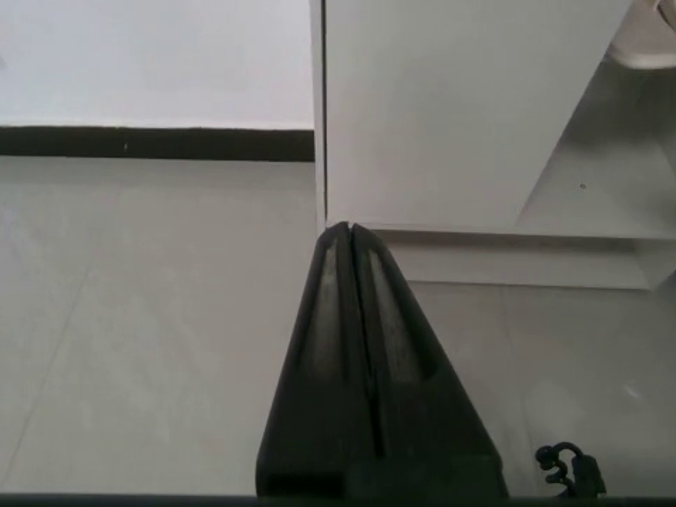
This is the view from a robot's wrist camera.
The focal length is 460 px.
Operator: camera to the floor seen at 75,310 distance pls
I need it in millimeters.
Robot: 622
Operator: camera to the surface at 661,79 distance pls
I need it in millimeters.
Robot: 615
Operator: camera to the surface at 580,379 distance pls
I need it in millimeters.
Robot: 592
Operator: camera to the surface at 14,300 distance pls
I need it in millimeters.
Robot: 628
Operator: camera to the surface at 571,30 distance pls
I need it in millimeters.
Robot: 361
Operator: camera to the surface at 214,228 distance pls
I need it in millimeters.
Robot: 707
